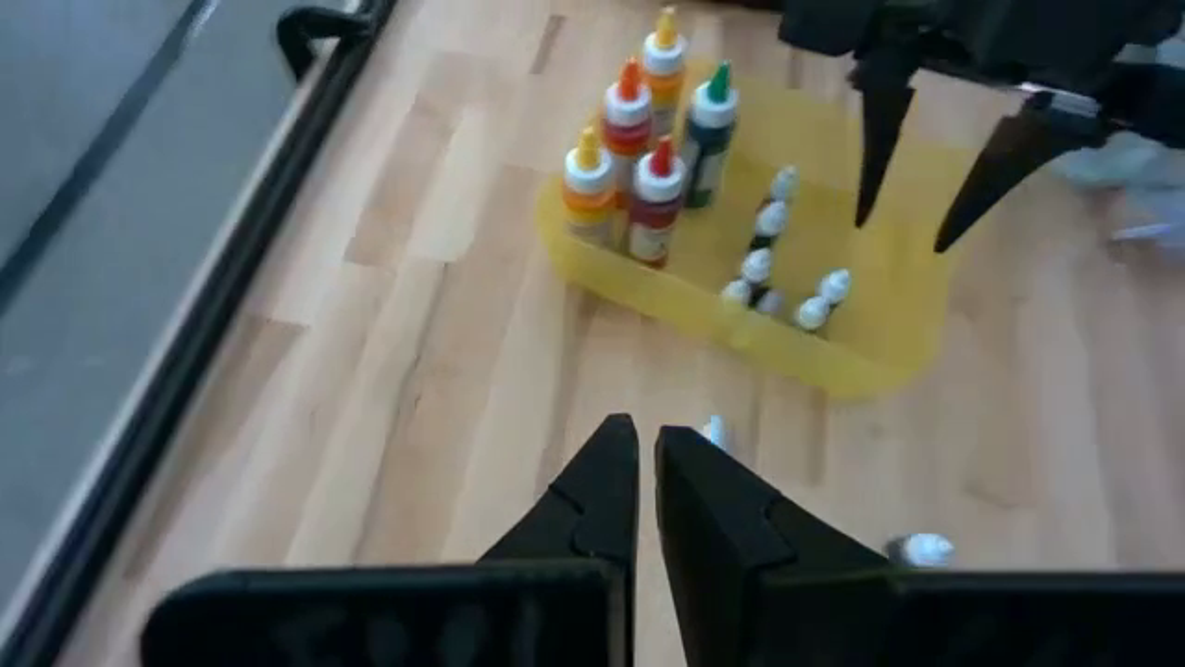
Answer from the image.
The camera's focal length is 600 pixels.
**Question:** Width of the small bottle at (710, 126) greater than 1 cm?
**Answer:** Yes

